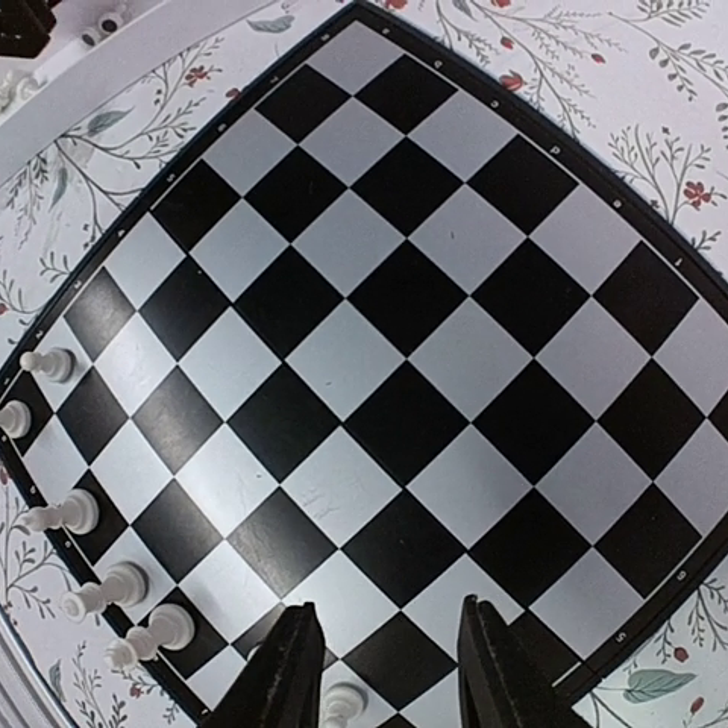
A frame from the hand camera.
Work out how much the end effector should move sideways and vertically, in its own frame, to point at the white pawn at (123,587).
4.1 in left and 2.7 in down.
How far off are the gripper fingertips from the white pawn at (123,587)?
5.4 in.
